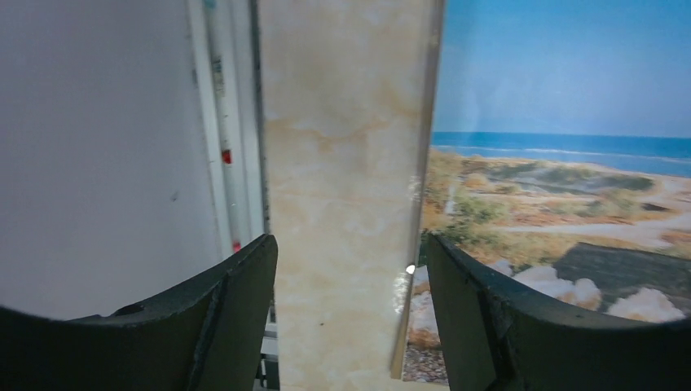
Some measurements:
Q: Estimate the camera's range to point 323,97. Use centimeters.
A: Point 323,97 lies at roughly 18.2 centimeters from the camera.
Q: Point 397,286 further away than point 209,244? True or false?
A: False.
Q: What's the z-distance of point 187,229 from the camera in centimeters?
A: The camera depth at point 187,229 is 24.3 centimeters.
Q: Answer this for the image: point 431,213 closer to the camera than point 224,326? True or false?
A: False.
Q: What is the true 3D distance from point 209,244 to point 131,265 in centimeters?
A: The vector from point 209,244 to point 131,265 has a length of 9.1 centimeters.
Q: How far do you reckon point 187,229 is from point 397,286 in centimeters?
A: The 3D distance between point 187,229 and point 397,286 comes to 14.9 centimeters.
Q: Given 30 centimeters, is point 131,265 nearer the camera than that? True or false?
A: True.
Q: What's the straight distance from point 431,213 over to point 323,97 in centimeters?
A: The straight-line distance between point 431,213 and point 323,97 is 9.0 centimeters.
